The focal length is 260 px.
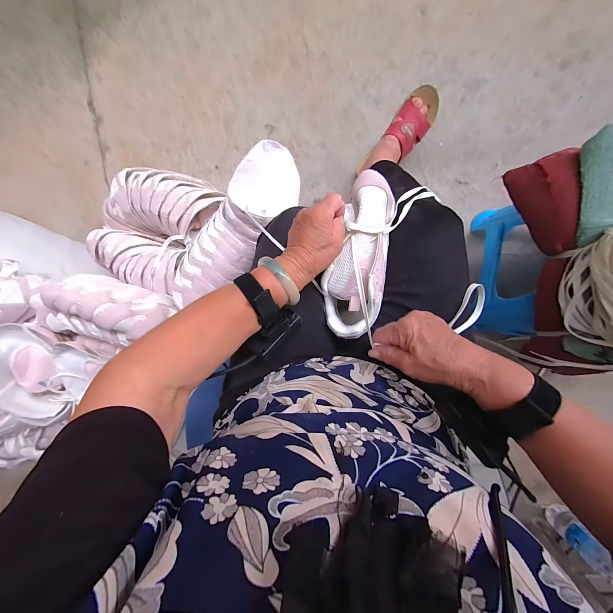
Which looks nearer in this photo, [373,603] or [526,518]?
[373,603]

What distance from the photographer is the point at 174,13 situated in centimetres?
74.9

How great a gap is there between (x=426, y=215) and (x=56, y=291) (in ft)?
2.245

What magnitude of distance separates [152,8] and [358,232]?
0.998 metres

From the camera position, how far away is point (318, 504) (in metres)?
0.176

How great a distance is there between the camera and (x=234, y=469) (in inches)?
7.36

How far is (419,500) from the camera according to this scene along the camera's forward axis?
187 mm

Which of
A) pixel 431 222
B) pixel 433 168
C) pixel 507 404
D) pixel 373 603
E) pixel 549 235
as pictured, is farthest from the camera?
pixel 433 168

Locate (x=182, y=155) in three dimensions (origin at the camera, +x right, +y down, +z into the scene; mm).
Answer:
(-364, -442, 767)

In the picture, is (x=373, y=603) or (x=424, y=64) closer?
(x=373, y=603)

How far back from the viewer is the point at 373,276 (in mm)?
349

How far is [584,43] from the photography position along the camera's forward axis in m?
0.636

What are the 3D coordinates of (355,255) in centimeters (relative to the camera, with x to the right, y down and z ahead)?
(6.7, -7.0, 35.4)

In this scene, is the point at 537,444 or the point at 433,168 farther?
the point at 433,168

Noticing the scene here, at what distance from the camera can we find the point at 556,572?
0.162m

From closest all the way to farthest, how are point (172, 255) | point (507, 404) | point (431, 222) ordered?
1. point (507, 404)
2. point (431, 222)
3. point (172, 255)

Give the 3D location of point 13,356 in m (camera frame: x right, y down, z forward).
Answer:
(-0.604, 0.103, 0.539)

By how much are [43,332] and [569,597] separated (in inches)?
32.36

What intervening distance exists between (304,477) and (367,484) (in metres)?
0.049

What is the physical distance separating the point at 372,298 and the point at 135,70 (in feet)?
3.255

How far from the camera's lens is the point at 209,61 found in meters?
0.743

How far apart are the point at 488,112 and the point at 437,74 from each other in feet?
0.543

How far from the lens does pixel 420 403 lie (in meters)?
0.308
